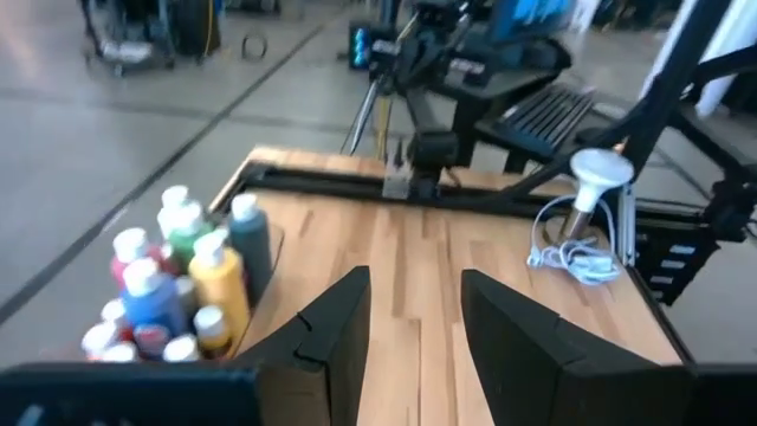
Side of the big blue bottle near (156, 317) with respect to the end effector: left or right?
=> Left
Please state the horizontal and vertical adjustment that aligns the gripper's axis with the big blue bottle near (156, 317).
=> Left by 9.0 in, down by 6.4 in
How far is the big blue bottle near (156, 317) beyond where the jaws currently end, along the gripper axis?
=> Approximately 8.5 in
